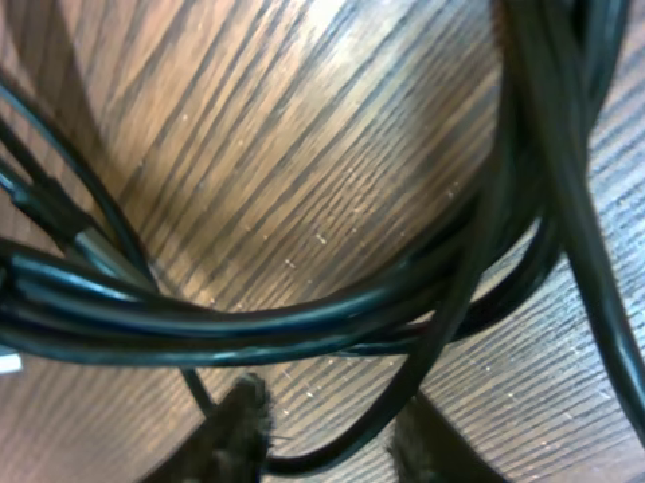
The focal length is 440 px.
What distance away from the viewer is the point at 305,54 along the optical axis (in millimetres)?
100

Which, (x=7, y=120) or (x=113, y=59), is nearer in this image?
(x=113, y=59)

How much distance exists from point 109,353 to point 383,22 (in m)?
0.085

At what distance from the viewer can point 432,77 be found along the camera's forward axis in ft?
0.305

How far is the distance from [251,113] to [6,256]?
6.0cm

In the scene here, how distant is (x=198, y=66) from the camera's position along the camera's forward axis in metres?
0.109

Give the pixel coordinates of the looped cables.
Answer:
(247, 322)

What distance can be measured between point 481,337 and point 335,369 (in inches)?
1.80

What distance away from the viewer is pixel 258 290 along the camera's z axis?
132 millimetres

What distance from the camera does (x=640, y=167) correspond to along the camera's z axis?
0.284 feet

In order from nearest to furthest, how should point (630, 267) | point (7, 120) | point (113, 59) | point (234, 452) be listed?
point (234, 452), point (630, 267), point (113, 59), point (7, 120)

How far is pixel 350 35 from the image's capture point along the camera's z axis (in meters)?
0.095

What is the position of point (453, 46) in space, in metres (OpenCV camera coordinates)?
(0.027, -0.041, 0.089)

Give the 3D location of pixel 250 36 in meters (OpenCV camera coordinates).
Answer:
(-0.017, -0.048, 0.102)

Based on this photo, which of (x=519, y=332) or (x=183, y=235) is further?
(x=183, y=235)

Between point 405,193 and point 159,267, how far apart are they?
0.272 ft

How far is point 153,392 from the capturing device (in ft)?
0.553

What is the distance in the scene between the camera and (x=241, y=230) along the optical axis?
0.125m
